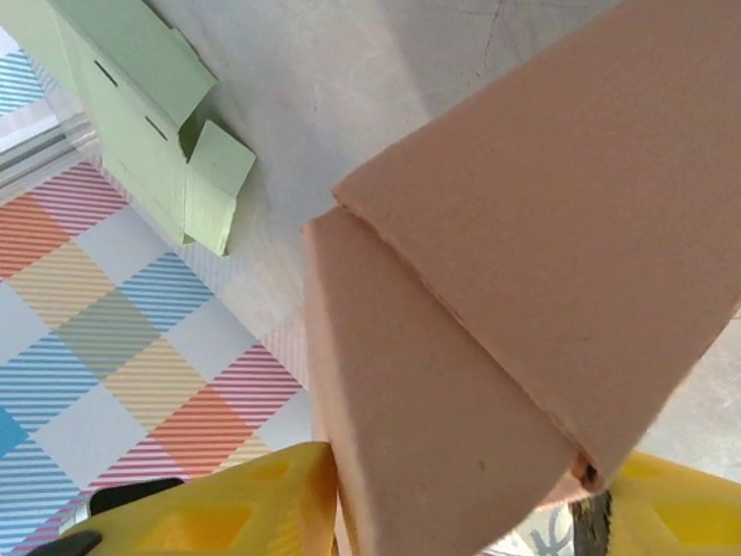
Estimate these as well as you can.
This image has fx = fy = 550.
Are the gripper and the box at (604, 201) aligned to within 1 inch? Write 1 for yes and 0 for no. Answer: 0
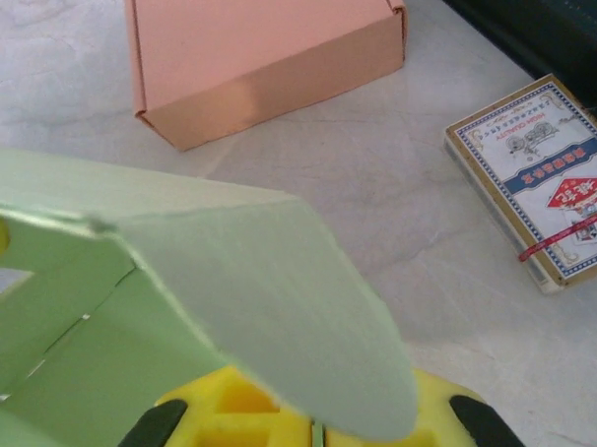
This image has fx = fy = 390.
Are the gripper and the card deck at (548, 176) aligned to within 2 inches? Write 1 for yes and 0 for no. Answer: 0
